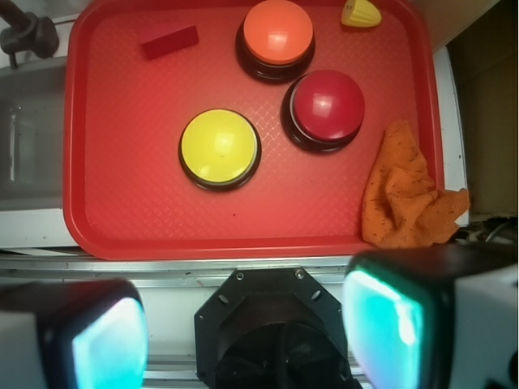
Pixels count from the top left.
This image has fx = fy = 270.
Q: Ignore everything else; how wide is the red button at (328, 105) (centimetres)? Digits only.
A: 7.2
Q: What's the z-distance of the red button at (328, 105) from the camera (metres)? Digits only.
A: 0.254
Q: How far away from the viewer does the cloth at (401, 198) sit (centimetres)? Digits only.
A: 26.3
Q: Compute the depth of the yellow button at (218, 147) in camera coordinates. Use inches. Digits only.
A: 9.9
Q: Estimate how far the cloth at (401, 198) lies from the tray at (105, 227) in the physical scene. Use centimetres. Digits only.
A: 30.9
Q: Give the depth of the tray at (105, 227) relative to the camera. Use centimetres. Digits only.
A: 28.3
